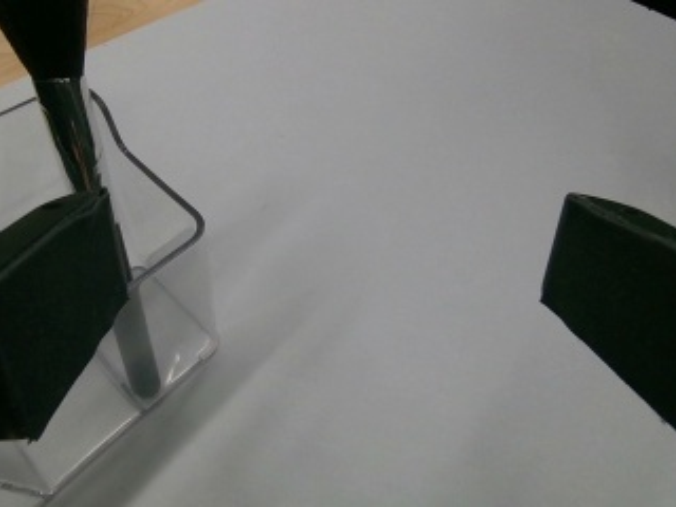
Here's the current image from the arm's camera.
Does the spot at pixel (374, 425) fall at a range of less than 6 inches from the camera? no
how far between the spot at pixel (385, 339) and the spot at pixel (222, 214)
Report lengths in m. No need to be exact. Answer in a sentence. The spot at pixel (385, 339) and the spot at pixel (222, 214) sit about 0.11 meters from each other.
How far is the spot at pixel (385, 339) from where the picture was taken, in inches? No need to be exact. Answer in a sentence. Along the camera's viewing axis, the spot at pixel (385, 339) is 8 inches out.
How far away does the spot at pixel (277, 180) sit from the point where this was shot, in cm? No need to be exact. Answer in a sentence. In camera coordinates, the spot at pixel (277, 180) has a depth of 26 centimeters.
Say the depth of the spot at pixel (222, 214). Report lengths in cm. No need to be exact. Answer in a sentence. The camera is separated from the spot at pixel (222, 214) by 24 centimeters.
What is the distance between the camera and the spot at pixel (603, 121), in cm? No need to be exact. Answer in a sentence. Along the camera's viewing axis, the spot at pixel (603, 121) is 33 centimeters out.
